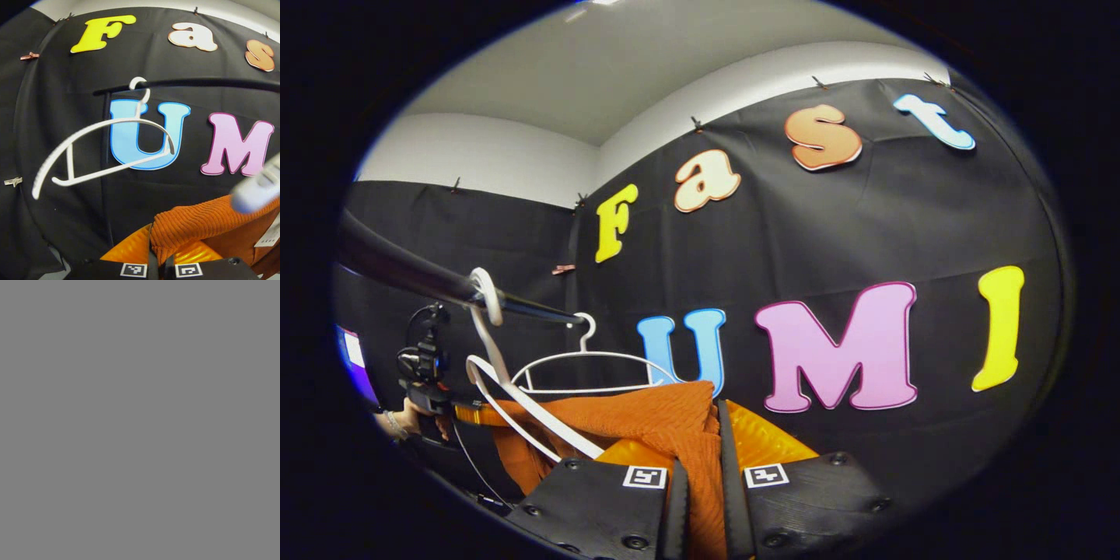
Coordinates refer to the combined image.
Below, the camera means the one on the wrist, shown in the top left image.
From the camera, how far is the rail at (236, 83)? around 17 centimeters
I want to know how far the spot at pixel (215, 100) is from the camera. around 58 centimeters
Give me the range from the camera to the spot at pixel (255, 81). around 15 centimeters
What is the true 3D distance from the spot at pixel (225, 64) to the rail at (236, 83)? around 57 centimeters
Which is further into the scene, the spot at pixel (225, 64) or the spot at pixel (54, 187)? the spot at pixel (54, 187)
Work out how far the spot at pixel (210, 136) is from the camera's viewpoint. around 59 centimeters
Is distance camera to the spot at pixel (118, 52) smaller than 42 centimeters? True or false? false
